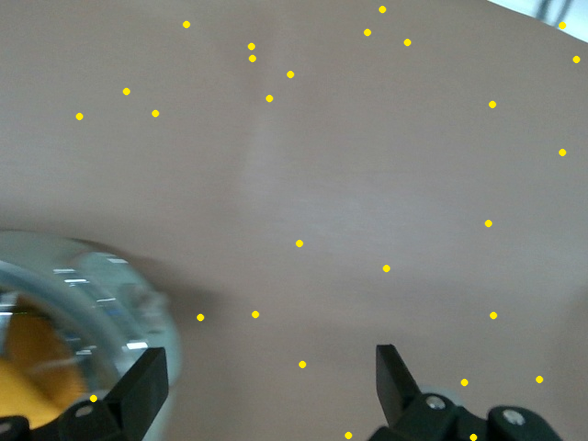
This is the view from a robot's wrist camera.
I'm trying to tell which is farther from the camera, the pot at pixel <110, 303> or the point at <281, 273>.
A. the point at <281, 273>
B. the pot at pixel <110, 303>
A.
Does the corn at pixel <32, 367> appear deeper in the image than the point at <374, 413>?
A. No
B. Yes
A.
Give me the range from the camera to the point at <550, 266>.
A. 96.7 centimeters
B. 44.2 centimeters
B.
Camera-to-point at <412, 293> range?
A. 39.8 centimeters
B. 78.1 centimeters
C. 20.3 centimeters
A.
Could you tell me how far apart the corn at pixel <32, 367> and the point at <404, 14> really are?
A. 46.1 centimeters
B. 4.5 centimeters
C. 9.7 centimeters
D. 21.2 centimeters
A.
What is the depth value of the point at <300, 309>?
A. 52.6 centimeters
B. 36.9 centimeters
B.
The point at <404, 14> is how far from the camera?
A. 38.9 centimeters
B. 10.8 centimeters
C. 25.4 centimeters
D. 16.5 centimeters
A.
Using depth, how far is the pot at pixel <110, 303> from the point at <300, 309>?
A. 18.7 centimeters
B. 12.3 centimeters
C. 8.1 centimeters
A.
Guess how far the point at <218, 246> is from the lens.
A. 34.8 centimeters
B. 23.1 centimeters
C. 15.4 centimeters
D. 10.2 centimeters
A.
